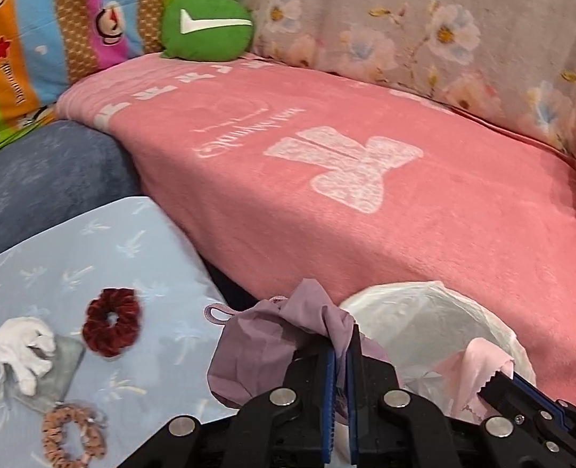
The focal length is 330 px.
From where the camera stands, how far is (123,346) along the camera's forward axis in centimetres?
29.1

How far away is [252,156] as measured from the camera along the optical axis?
51.2cm

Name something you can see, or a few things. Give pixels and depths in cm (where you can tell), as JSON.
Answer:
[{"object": "tan scrunchie", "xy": [74, 437]}, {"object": "dark red velvet scrunchie", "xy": [112, 322], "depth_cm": 31.1}, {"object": "mauve fabric umbrella sleeve", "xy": [257, 354], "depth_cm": 12.9}, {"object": "small grey drawstring pouch", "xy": [63, 360]}, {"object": "crumpled white tissue", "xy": [23, 346]}, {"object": "pale blue patterned sheet", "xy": [71, 243], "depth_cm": 40.6}]

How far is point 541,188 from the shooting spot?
1.746 feet

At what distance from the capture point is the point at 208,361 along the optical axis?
0.301 m

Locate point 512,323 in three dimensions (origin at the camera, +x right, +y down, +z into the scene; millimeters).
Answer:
(276, 112, 326)

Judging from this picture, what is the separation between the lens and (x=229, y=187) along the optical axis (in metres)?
0.494

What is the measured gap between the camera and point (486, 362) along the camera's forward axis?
143 millimetres

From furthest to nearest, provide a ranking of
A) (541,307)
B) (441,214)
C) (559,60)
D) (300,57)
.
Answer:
1. (300,57)
2. (559,60)
3. (441,214)
4. (541,307)

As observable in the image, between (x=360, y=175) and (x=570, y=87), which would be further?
(x=570, y=87)

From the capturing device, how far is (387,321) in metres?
0.393

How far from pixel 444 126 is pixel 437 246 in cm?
45.9

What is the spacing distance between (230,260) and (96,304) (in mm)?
293

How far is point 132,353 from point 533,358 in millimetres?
486

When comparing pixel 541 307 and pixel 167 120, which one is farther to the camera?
pixel 167 120

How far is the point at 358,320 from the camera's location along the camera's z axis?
357 mm

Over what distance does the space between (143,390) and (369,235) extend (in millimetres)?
318

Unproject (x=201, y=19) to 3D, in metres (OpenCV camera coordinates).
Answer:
(-0.340, -0.754, 0.961)
